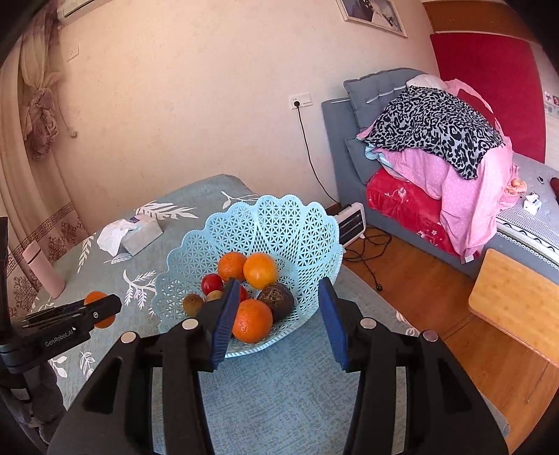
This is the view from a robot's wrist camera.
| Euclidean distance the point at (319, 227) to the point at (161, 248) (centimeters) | 31.8 |
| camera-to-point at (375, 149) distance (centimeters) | 117.3 |
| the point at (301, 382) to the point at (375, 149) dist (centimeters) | 134.4 |
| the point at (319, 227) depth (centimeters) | 23.5 |
